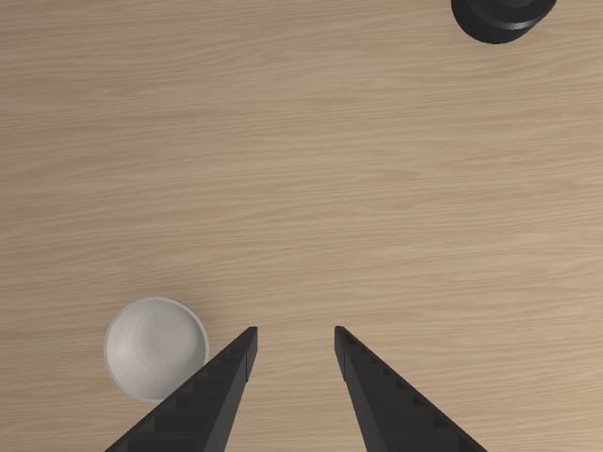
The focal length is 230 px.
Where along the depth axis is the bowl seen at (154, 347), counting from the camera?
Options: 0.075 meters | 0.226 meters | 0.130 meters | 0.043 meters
0.226 meters
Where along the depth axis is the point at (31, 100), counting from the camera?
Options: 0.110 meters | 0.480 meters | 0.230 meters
0.230 meters
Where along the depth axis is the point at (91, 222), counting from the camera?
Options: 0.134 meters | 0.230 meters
0.230 meters
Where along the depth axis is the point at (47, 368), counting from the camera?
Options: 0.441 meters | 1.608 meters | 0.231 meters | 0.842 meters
0.231 meters
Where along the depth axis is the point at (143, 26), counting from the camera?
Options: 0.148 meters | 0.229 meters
0.229 meters
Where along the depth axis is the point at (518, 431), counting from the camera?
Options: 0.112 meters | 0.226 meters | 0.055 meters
0.226 meters
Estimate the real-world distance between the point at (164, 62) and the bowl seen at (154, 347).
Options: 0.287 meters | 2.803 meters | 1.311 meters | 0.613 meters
0.287 meters
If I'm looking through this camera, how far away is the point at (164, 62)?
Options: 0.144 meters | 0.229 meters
0.229 meters
